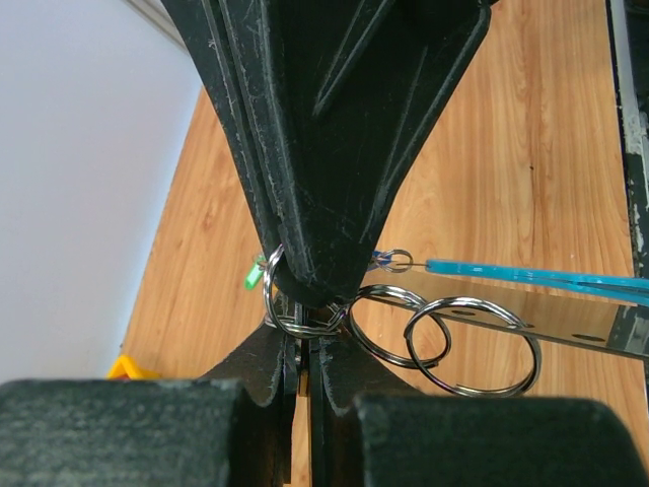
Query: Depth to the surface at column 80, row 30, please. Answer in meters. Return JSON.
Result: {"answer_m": 0.747}
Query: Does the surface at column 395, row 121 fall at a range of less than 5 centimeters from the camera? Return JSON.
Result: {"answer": false}
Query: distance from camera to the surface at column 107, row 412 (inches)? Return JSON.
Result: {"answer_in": 1.3}
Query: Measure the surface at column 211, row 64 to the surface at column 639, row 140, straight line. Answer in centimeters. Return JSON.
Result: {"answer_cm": 39.3}
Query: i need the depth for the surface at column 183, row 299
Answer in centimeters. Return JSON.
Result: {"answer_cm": 66.6}
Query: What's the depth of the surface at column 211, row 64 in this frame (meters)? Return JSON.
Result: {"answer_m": 0.095}
